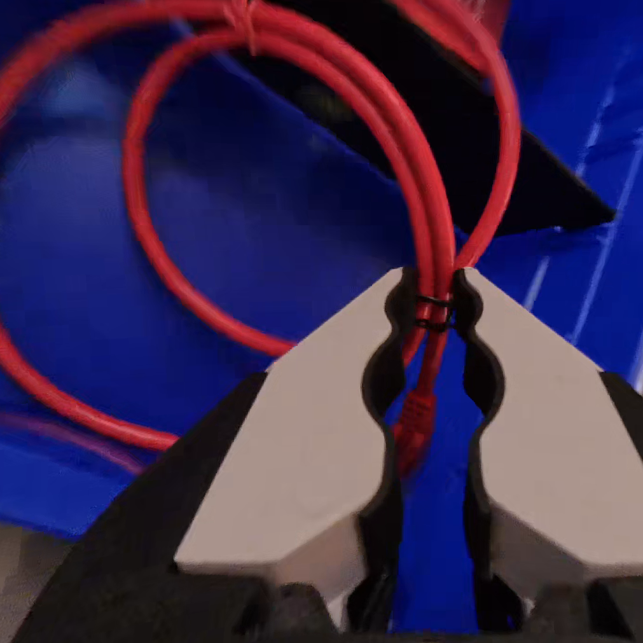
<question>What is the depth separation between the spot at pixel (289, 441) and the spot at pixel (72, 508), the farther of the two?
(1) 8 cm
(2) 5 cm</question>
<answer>(2) 5 cm</answer>
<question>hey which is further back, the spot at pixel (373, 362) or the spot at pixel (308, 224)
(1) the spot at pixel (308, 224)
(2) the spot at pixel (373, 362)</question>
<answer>(1) the spot at pixel (308, 224)</answer>
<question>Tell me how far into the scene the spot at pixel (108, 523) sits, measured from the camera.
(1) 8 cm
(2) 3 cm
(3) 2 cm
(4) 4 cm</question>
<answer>(1) 8 cm</answer>
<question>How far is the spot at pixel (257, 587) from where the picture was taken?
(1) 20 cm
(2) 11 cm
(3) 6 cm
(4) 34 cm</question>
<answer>(3) 6 cm</answer>
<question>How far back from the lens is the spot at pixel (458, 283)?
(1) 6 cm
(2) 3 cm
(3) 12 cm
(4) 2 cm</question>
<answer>(3) 12 cm</answer>
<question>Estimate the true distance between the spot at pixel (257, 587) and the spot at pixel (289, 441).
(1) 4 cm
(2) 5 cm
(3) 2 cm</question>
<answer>(3) 2 cm</answer>
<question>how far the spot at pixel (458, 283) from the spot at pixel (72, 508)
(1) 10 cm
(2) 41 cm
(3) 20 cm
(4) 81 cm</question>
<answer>(1) 10 cm</answer>
